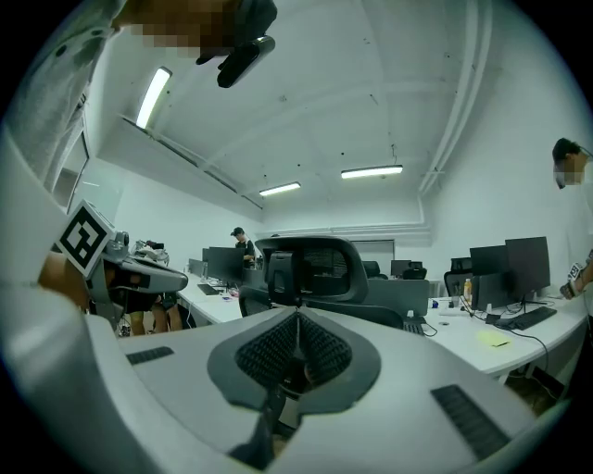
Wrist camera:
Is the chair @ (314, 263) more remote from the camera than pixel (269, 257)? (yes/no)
no
